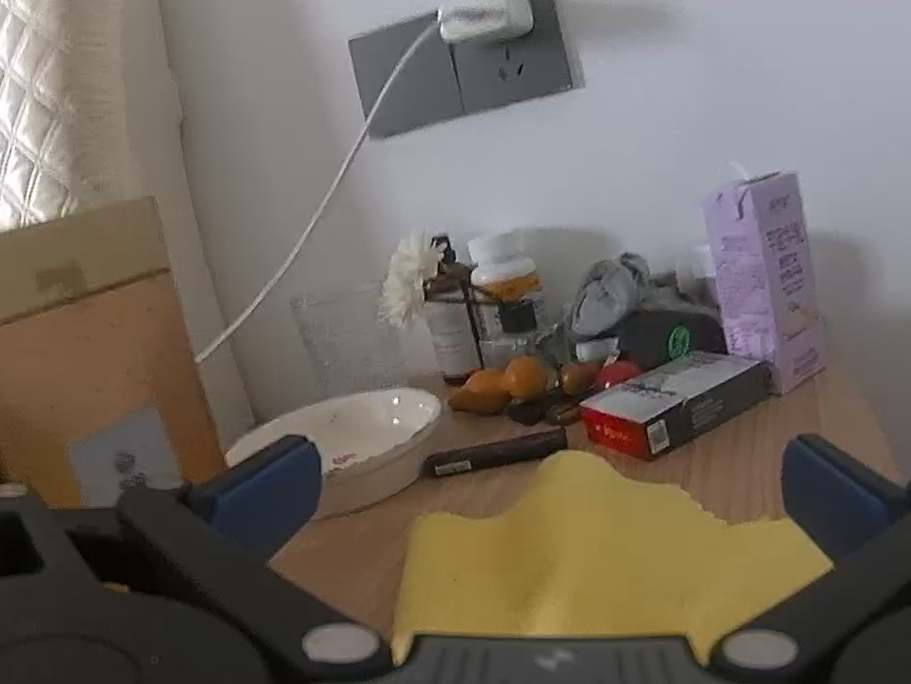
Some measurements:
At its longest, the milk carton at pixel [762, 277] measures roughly 11.7 cm.
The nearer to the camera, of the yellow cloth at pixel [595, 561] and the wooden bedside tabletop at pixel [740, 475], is the yellow cloth.
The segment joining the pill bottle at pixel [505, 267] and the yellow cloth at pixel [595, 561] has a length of 31.7 cm.
